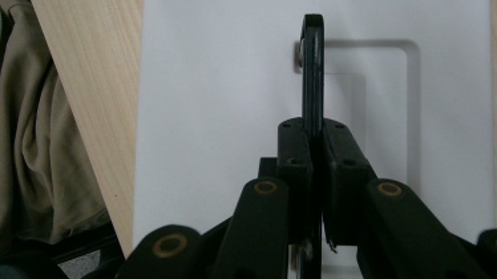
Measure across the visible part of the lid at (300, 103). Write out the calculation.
True span ~ 18.3 cm
Edges: (138, 103), (492, 103)
Span in pixels = 492 - 138 = 354 px
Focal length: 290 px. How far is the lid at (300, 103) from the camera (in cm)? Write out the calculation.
Depth = focal length * true span / span in pixels = 290 * 18.3 / 354 = 15.0 cm
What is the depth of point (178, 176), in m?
0.151
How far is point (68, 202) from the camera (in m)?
0.285
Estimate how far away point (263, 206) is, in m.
0.066
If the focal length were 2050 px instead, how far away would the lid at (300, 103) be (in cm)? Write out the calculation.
Depth = focal length * true span / span in pixels = 2050 * 18.3 / 354 = 106.0 cm
